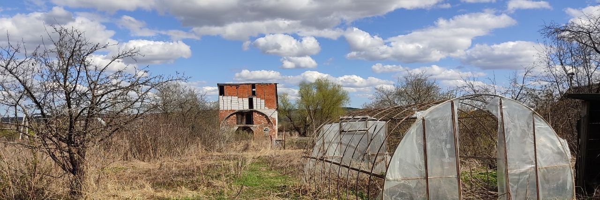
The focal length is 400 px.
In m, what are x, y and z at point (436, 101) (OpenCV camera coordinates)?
(2.61, 0.03, 7.71)

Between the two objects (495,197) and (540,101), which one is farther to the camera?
(540,101)

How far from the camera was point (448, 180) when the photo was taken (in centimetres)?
700

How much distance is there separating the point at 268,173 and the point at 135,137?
565 cm

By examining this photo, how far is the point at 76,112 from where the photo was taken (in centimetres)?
725

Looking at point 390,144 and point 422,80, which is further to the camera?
point 422,80

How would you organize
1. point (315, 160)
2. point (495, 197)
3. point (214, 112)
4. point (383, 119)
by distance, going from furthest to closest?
point (214, 112) → point (383, 119) → point (315, 160) → point (495, 197)

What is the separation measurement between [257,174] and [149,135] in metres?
5.20

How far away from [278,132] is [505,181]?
38606 mm

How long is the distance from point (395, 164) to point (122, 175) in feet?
26.8

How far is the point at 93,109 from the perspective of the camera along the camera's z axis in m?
7.41

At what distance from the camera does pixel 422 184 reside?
22.9 feet

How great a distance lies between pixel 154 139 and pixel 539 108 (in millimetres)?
13838

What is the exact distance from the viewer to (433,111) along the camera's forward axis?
716 centimetres

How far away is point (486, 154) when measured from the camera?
40.1ft

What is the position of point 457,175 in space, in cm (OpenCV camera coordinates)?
(272, 131, 697)

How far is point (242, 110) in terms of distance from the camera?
34.0 metres

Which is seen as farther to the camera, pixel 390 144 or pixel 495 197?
pixel 390 144

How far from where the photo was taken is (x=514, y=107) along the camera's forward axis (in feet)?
24.6

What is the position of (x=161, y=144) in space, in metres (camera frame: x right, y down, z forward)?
(-5.45, 1.76, 15.89)

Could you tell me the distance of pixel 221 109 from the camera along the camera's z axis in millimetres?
34000

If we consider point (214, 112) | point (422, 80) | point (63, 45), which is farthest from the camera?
point (214, 112)

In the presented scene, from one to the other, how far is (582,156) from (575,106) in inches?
192
